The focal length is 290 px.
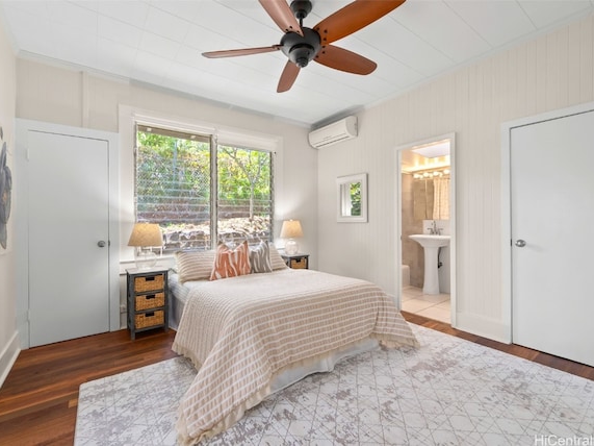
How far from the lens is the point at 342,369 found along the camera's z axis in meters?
2.37

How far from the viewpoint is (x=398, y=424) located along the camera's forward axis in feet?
5.71

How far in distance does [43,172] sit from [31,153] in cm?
19

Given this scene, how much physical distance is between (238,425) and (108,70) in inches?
141

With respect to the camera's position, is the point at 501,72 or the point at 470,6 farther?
the point at 501,72

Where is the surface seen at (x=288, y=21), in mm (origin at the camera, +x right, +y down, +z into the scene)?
(-55, -1258, 1829)

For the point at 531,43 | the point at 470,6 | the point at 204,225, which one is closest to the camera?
the point at 470,6

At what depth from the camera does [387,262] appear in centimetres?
402

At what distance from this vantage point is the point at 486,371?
2.37m

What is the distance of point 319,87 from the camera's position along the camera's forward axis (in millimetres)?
3585

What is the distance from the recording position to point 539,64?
8.93 ft

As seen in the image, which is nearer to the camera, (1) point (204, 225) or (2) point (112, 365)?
(2) point (112, 365)

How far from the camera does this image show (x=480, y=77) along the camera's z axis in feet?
10.2

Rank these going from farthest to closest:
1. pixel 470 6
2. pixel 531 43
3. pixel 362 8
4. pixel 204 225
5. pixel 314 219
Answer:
1. pixel 314 219
2. pixel 204 225
3. pixel 531 43
4. pixel 470 6
5. pixel 362 8

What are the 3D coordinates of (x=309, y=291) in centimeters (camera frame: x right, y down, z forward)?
(10, 57, 244)

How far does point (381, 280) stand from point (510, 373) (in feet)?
6.15

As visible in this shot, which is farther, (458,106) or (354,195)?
(354,195)

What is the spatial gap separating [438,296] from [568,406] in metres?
2.82

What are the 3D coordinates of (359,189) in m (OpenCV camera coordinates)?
(0.92, -0.50, 4.40)

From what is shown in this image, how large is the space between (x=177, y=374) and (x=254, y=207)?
2.56m

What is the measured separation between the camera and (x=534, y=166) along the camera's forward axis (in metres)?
2.77

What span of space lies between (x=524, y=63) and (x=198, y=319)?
3.73 meters

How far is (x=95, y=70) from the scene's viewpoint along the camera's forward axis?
10.1 ft
